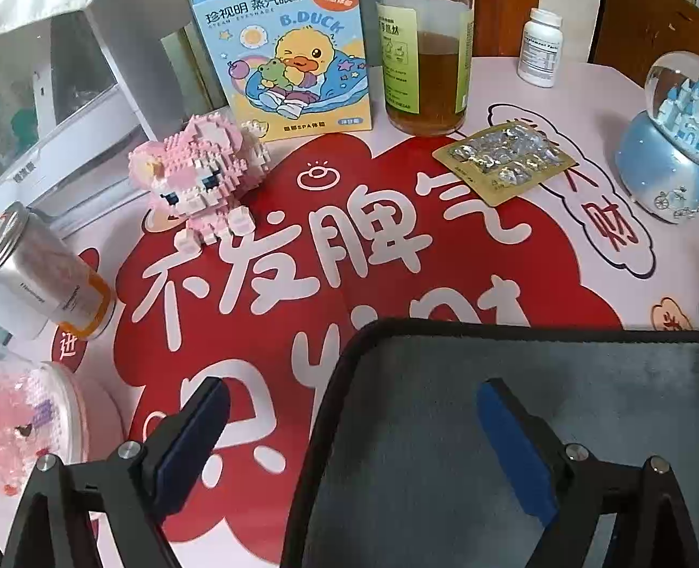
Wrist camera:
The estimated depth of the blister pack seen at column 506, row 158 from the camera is 0.232 m.
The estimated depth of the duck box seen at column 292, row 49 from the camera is 0.206 m.
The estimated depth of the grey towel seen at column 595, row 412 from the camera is 0.130 m.
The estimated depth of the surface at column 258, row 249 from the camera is 0.219 m.
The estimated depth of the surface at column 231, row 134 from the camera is 0.189 m.
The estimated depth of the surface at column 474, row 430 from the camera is 0.137 m.
